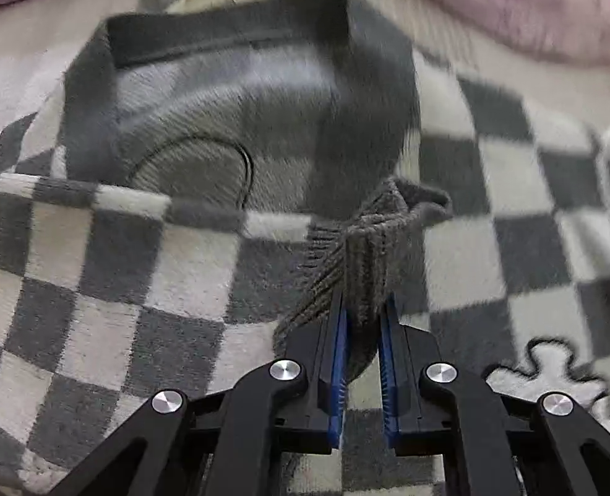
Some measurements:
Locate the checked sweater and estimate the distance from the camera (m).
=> 127,274, 0.185 m
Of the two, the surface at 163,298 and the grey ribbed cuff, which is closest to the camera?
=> the grey ribbed cuff
